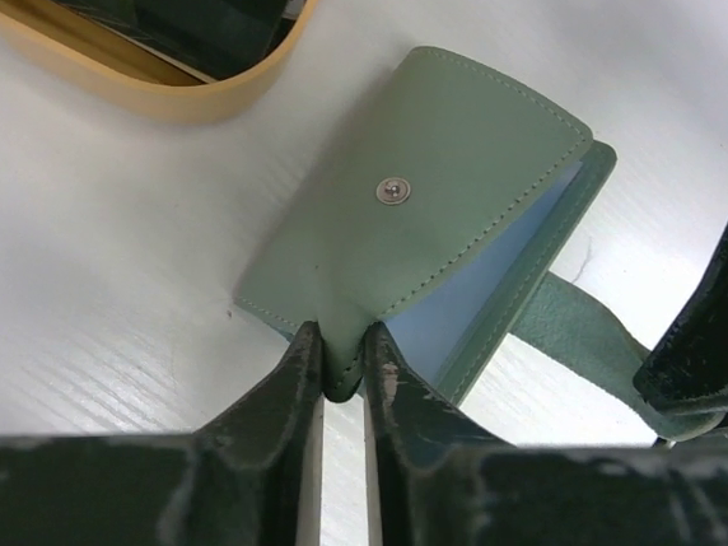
Q: How far into the scene is pixel [679, 231], counting from the camera? A rough figure will do. Answer in a sentence.
A: Relative to the camera, pixel [679, 231] sits at a depth of 0.24 meters.
Q: camera to pixel [621, 195] distance pls
A rough figure will do. Tell me briefly.
A: Along the camera's viewing axis, pixel [621, 195] is 0.23 meters out.
Q: Depth of pixel [682, 19] from the viewer? A rough figure will do. Tell me briefly.
A: The z-distance from the camera to pixel [682, 19] is 0.24 meters.
Q: How far is pixel [512, 262] to pixel [621, 195]? A rough figure will do. Tell me briefly.
A: Between pixel [512, 262] and pixel [621, 195], the distance is 0.10 meters.
Q: Quick one: depth of pixel [647, 262]? A rough figure will do. Answer in a sentence.
A: Relative to the camera, pixel [647, 262] sits at a depth of 0.23 meters.
Q: How far into the scene is pixel [512, 262], counting from the camera? A rough figure will do. Tell me briefly.
A: Judging by eye, pixel [512, 262] is 0.16 meters from the camera.
Q: Compare the depth of pixel [609, 438] and pixel [297, 60]; which is closer to the camera? Answer in a sentence.
A: Looking at pixel [609, 438] and pixel [297, 60], what sits nearer the lens is pixel [297, 60].
